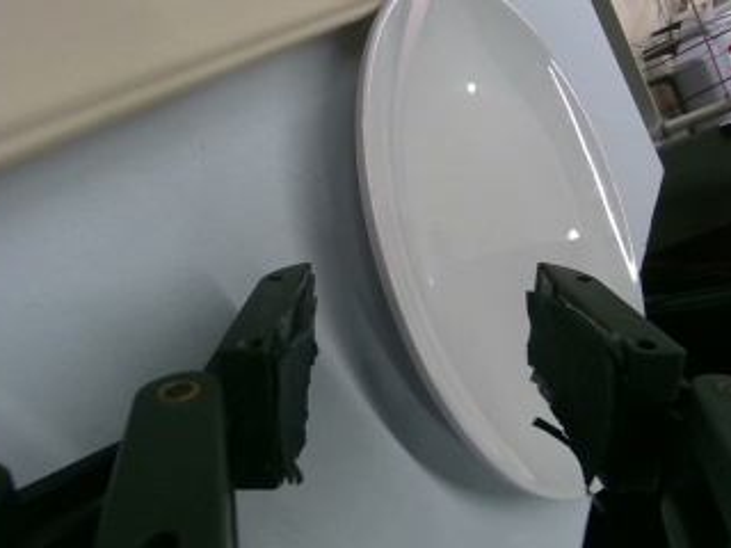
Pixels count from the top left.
Question: So which is further, the spot at <279, 151> or the plate near <480, 206>?
Answer: the plate near <480, 206>

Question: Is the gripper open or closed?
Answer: It is open

Question: Quick one: depth of the spot at <275, 204>?
Answer: 13.3 cm

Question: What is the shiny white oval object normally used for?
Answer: Serving food

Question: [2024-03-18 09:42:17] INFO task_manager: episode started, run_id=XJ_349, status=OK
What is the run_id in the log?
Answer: XJ_349

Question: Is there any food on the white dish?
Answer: No, the white dish is empty.

